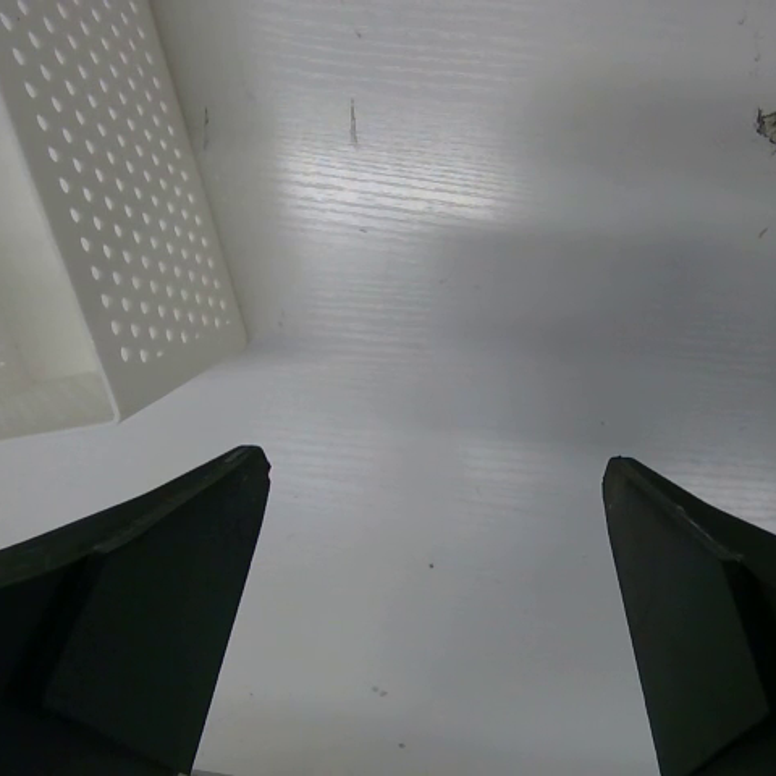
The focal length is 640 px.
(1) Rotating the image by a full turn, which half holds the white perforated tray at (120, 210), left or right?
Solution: Left.
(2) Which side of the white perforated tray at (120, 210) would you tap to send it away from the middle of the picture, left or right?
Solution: Right.
